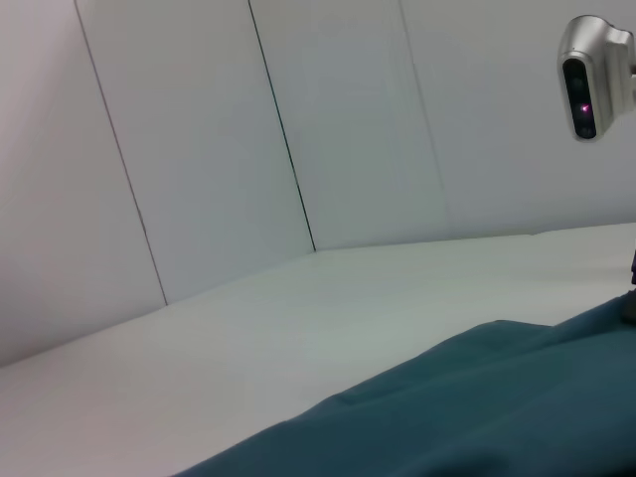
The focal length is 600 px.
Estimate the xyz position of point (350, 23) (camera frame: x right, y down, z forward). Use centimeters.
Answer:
(7.5, -42.3, 117.5)

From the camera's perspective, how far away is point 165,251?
3.922ft

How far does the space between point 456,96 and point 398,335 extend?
572 millimetres

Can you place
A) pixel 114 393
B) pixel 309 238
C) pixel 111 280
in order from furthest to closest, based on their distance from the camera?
pixel 309 238
pixel 111 280
pixel 114 393

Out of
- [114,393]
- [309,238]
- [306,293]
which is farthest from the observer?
[309,238]

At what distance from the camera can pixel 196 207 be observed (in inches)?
49.00

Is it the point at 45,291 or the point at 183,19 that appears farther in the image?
the point at 183,19

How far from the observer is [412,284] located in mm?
835

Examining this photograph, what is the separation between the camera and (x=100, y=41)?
45.90 inches

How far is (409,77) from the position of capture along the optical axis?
1103mm

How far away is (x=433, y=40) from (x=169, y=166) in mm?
560

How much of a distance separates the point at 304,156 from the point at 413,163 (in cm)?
30.2

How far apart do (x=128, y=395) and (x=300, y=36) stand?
0.879 m

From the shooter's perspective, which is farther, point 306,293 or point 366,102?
point 366,102

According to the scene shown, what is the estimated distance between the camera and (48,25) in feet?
3.653

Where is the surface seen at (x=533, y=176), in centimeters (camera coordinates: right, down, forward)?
(35.4, -10.6, 97.5)

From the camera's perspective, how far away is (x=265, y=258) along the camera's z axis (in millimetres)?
1329

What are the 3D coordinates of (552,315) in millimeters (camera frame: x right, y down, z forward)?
(217, 66, 551)

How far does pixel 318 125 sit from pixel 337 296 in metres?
0.536

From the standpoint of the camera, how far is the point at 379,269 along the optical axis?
3.307 ft

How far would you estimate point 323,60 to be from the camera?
1.249 meters

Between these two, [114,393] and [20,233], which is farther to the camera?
[20,233]

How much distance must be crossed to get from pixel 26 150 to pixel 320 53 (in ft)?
1.949
